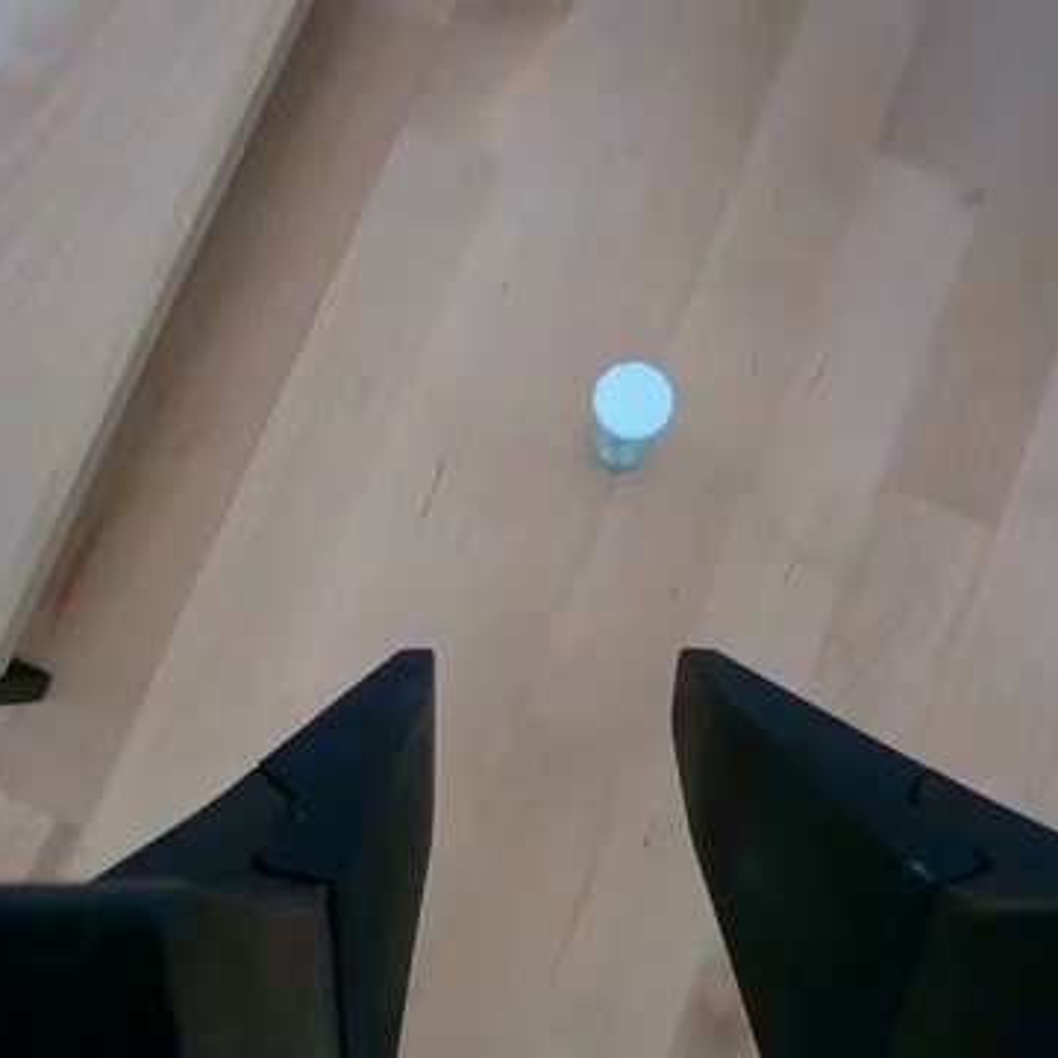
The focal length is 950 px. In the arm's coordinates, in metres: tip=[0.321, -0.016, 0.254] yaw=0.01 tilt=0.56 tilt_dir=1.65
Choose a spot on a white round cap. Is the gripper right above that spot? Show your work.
White round cap: pixel (636, 398)
Where the gripper would land: (519, 730)
Offset right in the image ≈ 0.040 m
Offset up in the image ≈ 0.110 m
Image right, in the arm's axes = (cos(yaw), sin(yaw)) = (cos(0.01), sin(0.01)) = (1.000, 0.010)
Image up, in the arm's axes = (-sin(yaw), cos(yaw)) = (-0.010, 1.000)
Move = offset right · image right + offset up · image up = 0.040 · (1.000, 0.010) + 0.110 · (-0.010, 1.000) = (0.039, 0.110) m
Goal = tip + move = (0.321, -0.016) + (0.039, 0.110) = (0.360, 0.094) m
Length of the move = √(0.039² + 0.110²) = 0.117 m
Lined up (within 0.02 m)? 0.117 ≥ 0.02, so no
